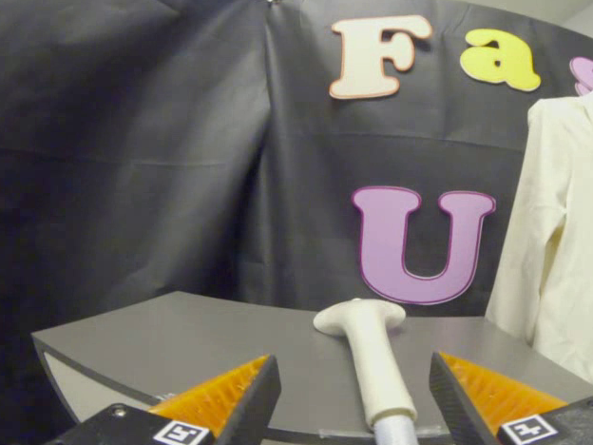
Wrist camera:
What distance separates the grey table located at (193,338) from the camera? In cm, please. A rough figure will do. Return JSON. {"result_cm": 30}
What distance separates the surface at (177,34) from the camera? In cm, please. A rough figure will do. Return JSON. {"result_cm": 49}
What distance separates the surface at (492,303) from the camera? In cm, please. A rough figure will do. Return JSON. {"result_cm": 37}
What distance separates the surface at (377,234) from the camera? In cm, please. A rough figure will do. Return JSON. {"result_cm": 67}
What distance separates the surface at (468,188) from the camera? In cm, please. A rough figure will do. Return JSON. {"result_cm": 59}
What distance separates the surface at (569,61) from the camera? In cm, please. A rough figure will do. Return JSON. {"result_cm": 55}
